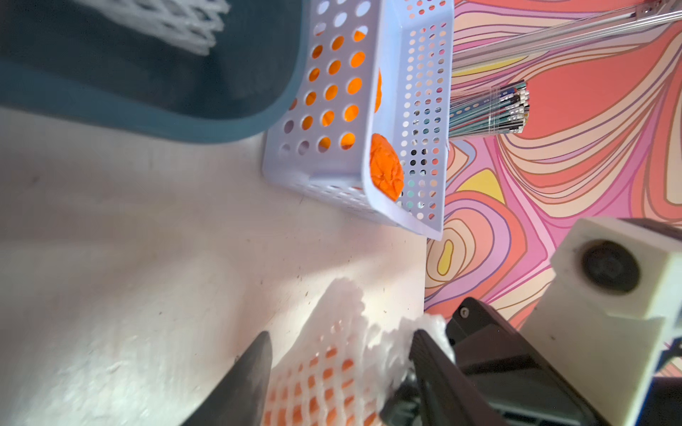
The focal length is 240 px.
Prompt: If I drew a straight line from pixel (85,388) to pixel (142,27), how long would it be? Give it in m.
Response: 0.128 m

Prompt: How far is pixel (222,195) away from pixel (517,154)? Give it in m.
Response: 0.686 m

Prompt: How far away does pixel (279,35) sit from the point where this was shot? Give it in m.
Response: 0.096 m

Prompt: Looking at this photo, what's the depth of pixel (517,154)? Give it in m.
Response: 0.588 m

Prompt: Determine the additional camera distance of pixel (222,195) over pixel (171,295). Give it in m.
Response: 0.022 m

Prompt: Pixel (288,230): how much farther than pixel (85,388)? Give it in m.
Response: 0.094 m

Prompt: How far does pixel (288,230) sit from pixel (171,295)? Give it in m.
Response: 0.084 m

